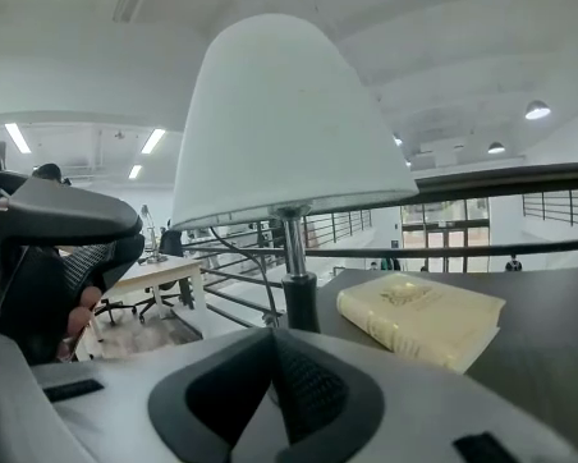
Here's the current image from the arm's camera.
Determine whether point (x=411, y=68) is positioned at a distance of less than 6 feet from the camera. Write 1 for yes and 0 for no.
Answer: 0
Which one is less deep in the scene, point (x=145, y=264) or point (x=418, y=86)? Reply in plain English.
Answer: Point (x=145, y=264) is closer.
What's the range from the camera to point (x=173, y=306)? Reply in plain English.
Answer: Its depth is about 6.3 feet.
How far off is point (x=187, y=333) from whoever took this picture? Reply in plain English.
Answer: Around 5.0 feet.
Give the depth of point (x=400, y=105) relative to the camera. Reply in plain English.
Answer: 12.2 feet, roughly.
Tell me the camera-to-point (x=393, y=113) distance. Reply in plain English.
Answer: Close to 13.3 feet.
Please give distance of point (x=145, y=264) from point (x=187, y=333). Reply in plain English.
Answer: I get 2.8 feet.
